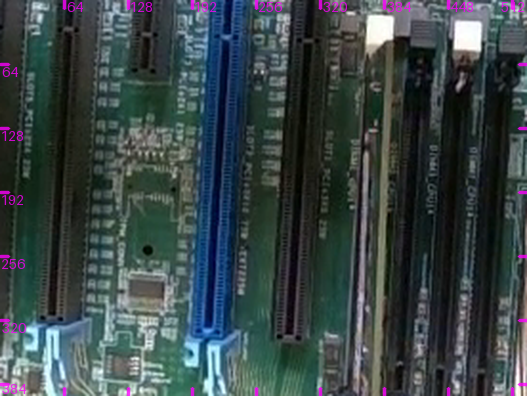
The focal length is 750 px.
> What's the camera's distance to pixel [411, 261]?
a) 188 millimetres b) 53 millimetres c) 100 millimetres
a
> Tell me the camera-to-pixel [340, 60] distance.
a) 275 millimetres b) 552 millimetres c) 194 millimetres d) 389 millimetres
c
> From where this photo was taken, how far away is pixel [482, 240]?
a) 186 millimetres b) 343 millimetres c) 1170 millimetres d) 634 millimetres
a
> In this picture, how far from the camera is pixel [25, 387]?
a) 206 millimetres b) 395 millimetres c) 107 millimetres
a
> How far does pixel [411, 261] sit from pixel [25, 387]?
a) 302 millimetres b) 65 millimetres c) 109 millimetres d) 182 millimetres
c
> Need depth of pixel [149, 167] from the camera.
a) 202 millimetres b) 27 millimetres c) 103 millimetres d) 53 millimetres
a
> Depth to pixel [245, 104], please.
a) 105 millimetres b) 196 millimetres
b
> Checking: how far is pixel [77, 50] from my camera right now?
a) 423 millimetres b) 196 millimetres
b
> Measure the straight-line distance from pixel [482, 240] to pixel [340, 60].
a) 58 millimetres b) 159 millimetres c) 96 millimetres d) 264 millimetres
a
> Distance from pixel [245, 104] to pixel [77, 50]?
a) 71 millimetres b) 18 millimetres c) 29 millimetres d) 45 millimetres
d
